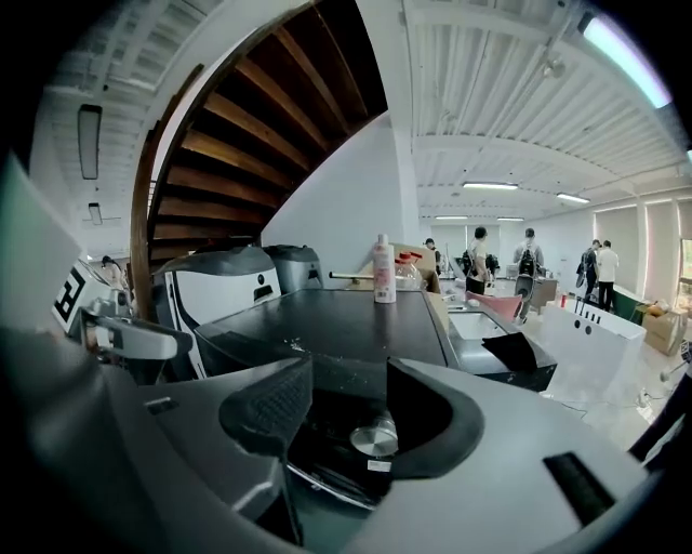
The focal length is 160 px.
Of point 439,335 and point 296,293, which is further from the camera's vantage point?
point 296,293

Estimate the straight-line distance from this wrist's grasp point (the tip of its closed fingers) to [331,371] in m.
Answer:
0.14

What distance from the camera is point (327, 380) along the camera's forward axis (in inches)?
7.77

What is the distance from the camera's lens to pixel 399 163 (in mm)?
1420

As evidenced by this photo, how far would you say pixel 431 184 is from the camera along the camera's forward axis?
3.35 metres

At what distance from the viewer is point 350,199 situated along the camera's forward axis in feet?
5.13

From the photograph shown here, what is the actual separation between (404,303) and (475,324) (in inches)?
31.51

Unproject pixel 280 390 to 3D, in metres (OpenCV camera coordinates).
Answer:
(-0.035, 0.058, 0.071)

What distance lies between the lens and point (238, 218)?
1.47 metres

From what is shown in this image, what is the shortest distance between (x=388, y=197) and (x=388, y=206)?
0.289 feet

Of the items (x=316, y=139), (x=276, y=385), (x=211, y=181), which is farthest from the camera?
(x=316, y=139)

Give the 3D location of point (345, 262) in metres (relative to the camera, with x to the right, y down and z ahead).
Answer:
(-0.032, -0.172, 1.710)

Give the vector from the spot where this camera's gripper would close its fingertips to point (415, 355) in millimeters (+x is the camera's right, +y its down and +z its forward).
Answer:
(115, 71, 132)

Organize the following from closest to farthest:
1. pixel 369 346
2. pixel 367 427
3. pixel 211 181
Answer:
pixel 367 427 → pixel 369 346 → pixel 211 181

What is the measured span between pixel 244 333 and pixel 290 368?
332mm

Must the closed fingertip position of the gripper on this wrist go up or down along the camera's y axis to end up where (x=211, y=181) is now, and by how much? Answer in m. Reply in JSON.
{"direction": "up", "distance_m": 0.838}

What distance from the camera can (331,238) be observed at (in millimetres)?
1686

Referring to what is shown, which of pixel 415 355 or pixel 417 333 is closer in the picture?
pixel 415 355

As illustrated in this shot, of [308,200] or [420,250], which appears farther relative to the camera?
[308,200]

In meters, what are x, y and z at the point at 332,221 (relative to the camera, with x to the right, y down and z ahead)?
(-0.167, -0.599, 1.645)

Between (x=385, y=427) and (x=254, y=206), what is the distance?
2.03 metres

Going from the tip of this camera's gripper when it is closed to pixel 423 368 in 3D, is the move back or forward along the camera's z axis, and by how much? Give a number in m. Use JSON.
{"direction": "back", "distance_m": 0.020}

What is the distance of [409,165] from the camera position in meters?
1.79

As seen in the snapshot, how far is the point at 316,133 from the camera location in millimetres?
1211

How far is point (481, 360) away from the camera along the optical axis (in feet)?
1.76

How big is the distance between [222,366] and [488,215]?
6.33 meters

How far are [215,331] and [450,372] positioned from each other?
0.48 metres
